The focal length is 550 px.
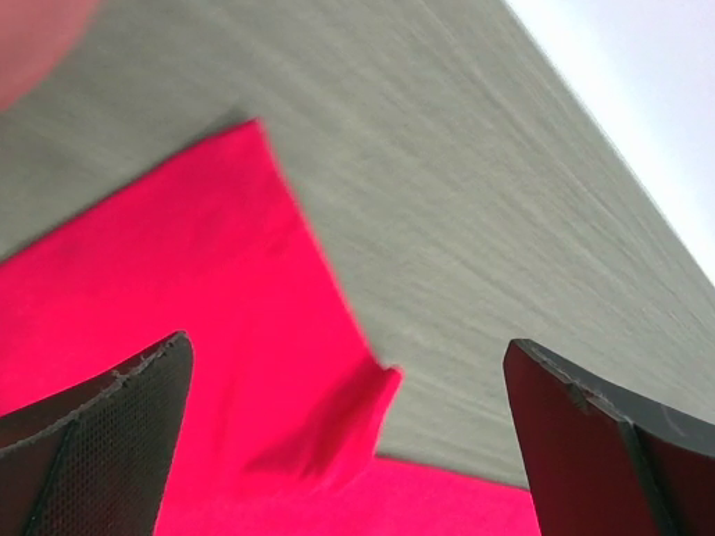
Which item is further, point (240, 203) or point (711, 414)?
point (711, 414)

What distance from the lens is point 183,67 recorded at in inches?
8.04

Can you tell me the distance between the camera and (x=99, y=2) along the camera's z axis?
0.184 meters

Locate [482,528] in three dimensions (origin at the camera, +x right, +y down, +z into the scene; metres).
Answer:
(0.087, 0.181, 0.371)

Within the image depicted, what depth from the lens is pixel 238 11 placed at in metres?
0.213

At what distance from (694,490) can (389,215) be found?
218mm

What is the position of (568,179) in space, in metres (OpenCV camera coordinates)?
(0.140, -0.058, 0.359)

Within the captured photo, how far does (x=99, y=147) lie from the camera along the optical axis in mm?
192

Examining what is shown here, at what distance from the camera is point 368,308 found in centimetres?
27.7

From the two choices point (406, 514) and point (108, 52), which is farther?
point (406, 514)

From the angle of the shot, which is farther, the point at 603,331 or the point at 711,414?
the point at 711,414

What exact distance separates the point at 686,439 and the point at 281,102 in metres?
0.197

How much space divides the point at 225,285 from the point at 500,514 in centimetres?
27.7

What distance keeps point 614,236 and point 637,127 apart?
8.3cm

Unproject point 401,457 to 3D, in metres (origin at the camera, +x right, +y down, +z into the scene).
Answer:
(0.025, 0.109, 0.310)

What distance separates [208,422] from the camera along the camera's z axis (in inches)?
9.18

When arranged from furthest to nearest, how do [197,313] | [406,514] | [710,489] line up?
[406,514] → [197,313] → [710,489]

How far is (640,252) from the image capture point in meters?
0.436

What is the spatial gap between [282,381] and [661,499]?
19.6cm

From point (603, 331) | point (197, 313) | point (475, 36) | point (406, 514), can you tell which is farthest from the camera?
point (603, 331)

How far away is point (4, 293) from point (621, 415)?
18.6cm

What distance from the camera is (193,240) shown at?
216mm

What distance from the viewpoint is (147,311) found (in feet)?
0.688
